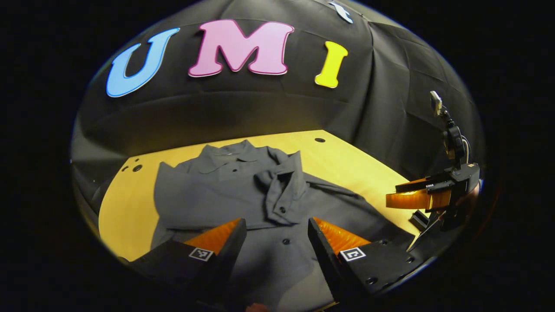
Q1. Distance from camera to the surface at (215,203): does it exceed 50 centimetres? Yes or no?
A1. no

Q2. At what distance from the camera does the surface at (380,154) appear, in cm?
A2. 60.7 centimetres

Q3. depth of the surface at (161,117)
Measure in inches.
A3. 14.4 inches

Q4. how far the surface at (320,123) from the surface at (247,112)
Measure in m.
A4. 0.419 metres

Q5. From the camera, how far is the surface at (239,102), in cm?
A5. 47.3 centimetres

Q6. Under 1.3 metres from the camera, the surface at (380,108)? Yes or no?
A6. yes

